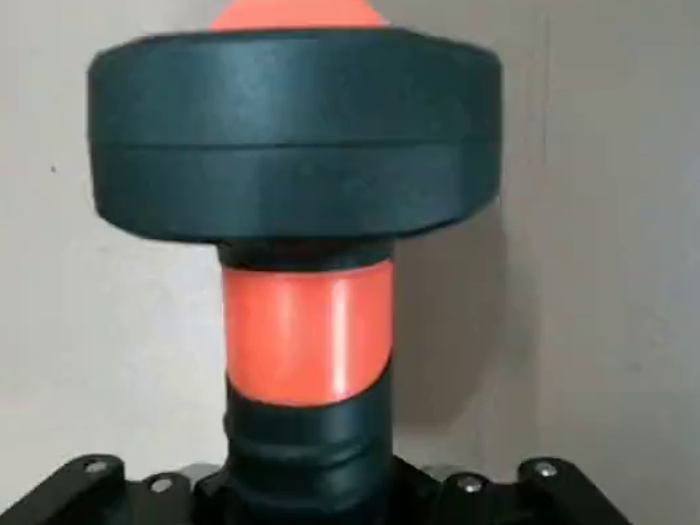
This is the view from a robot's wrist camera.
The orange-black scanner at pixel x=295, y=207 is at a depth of 7 cm.
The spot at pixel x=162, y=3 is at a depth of 18 cm.
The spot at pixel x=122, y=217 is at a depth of 8 cm.
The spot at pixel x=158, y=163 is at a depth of 7 cm.
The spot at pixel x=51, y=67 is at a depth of 19 cm.
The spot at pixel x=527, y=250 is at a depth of 19 cm.
